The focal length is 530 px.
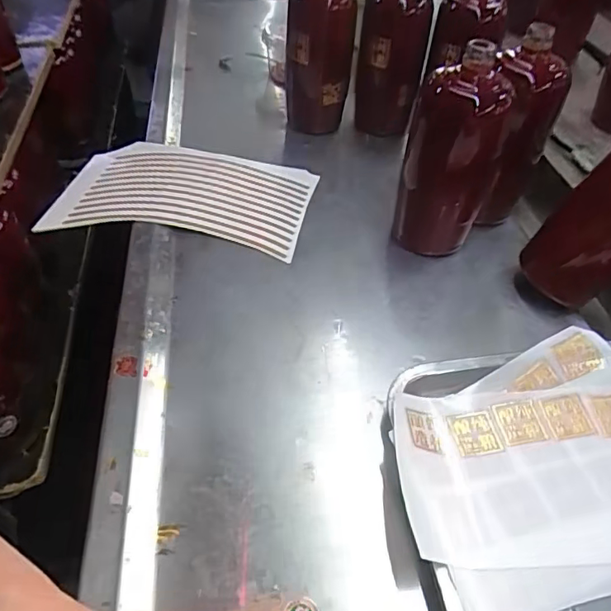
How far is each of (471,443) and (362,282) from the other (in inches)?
6.85

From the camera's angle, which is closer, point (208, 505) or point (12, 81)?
point (208, 505)

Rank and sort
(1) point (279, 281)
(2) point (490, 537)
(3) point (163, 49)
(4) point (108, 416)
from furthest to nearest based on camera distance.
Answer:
(3) point (163, 49)
(1) point (279, 281)
(4) point (108, 416)
(2) point (490, 537)

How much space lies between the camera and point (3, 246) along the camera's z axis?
0.595m

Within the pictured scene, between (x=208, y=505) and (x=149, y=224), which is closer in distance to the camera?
(x=208, y=505)

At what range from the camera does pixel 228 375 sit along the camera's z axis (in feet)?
1.384

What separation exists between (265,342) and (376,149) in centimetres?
36.5

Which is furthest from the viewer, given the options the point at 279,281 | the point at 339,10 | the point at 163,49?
the point at 163,49

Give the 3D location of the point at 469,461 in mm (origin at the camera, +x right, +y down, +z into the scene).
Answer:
(115, 110, 370)

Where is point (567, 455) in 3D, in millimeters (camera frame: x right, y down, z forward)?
(186, 106, 373)

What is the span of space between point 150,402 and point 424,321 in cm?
24.3

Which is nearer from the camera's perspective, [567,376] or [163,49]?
[567,376]

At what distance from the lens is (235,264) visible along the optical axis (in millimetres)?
510

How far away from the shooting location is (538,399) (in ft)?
1.316

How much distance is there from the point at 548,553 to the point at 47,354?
21.85 inches

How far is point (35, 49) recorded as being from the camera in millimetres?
765

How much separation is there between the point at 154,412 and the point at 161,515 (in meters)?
0.079

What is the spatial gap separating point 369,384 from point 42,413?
0.376 metres

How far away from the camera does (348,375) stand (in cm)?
42.2

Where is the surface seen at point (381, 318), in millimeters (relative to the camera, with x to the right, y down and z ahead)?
(67, 11, 463)

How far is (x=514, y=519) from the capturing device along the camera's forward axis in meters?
0.343

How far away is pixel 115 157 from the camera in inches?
24.16

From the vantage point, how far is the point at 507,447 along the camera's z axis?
0.380m
